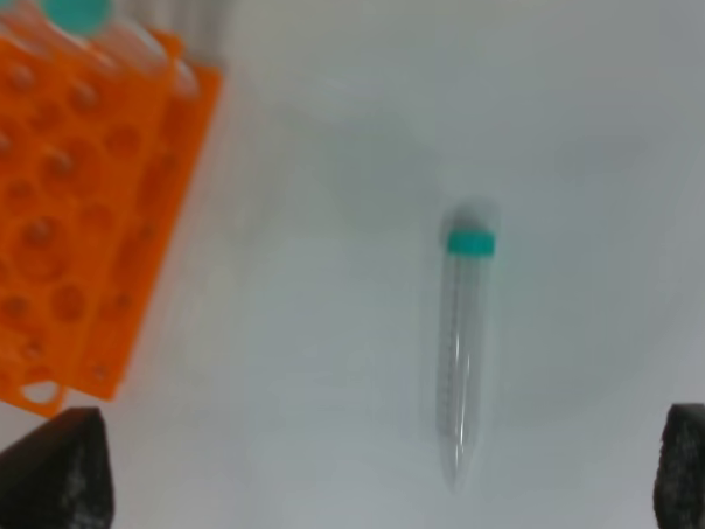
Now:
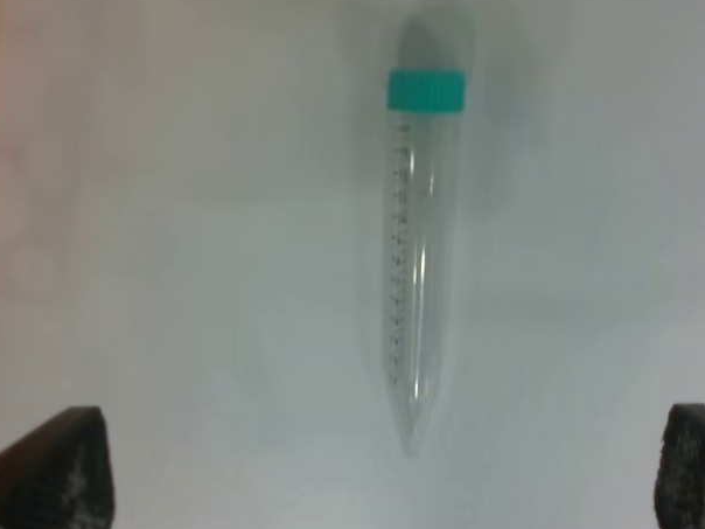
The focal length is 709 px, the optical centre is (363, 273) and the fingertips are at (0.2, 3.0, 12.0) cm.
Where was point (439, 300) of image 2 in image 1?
[478, 376]
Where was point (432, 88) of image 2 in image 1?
[475, 241]
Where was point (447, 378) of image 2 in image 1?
[483, 433]
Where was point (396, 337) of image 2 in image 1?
[447, 402]
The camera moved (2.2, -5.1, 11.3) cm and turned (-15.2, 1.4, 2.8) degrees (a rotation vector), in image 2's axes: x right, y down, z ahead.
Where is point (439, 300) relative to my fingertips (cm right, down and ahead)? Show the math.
Same point in image 1: (478, 376)
Lens distortion: small
With the camera's turn undone = (478, 376) rotated by (15.2, -1.4, -2.8) degrees = (460, 182)
Disparity in y = 182 - 300 = -118 px
Pixels from centre = 182 - 273 = -91 px
Depth = (focal length * move down - pixels from centre * move ahead) / disparity = (709 * (-5.1) - (-91) * 11.3) / (-118) = (-3615.9 - (-1028.3)) / (-118) = -2587.6 / (-118) = 21.9 cm
Right of the camera = (x - centre x) * depth / focal length = (439 - 363) * 21.9 / 709 = 2.3 cm
Down from the camera = (y - centre y) * depth / focal length = (300 - 273) * 21.9 / 709 = 0.8 cm
From the fingertips = (right, down, depth) - fingertips = (2.3, 0.8, 21.9) - (0.2, 3.0, 12.0) = (2.1, -2.2, 9.9) cm
Between the fingers? no
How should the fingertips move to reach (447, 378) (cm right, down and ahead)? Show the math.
Same point in image 1: (483, 433)
Lens distortion: small
With the camera's turn undone = (483, 433) rotated by (15.2, -1.4, -2.8) degrees = (466, 237)
Disparity in y = 237 - 378 = -141 px
Pixels from centre = 237 - 273 = -36 px
Depth = (focal length * move down - pixels from centre * move ahead) / disparity = (709 * (-5.1) - (-36) * 11.3) / (-141) = (-3615.9 - (-406.8)) / (-141) = -3209.1 / (-141) = 22.8 cm
Right of the camera = (x - centre x) * depth / focal length = (447 - 363) * 22.8 / 709 = 2.7 cm
Down from the camera = (y - centre y) * depth / focal length = (378 - 273) * 22.8 / 709 = 3.4 cm
From the fingertips = (right, down, depth) - fingertips = (2.7, 3.4, 22.8) - (0.2, 3.0, 12.0) = (2.5, 0.4, 10.8) cm
Between the fingers? no
